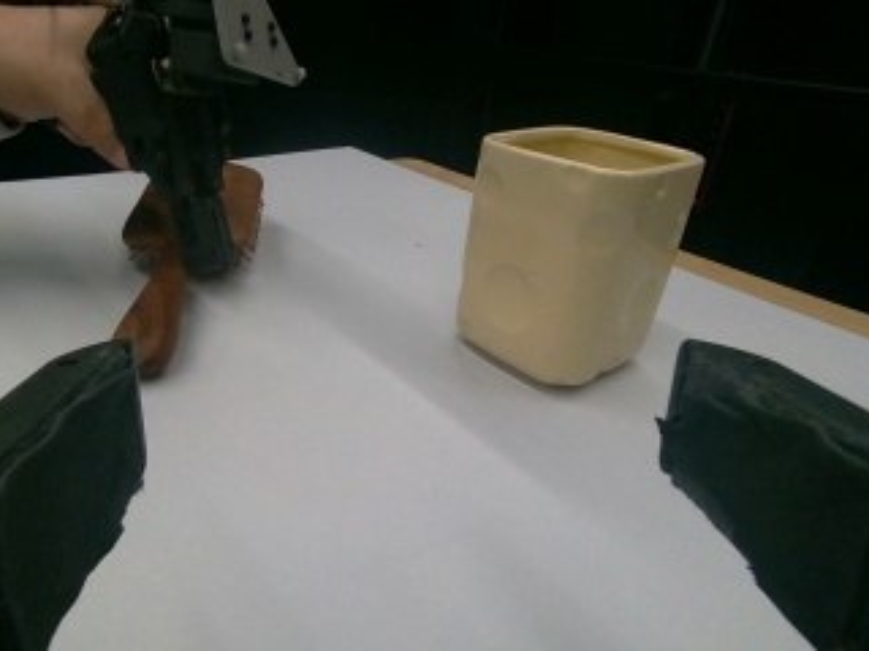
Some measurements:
The real-world width of the cream cup at (574,250) is close to 9.7 centimeters.
Weighing the spoon at (164,297) against the cream cup at (574,250) for camera distance, the nearer is the cream cup.
As the crow flies, the cream cup at (574,250) to the spoon at (164,297) is 19.9 centimeters.
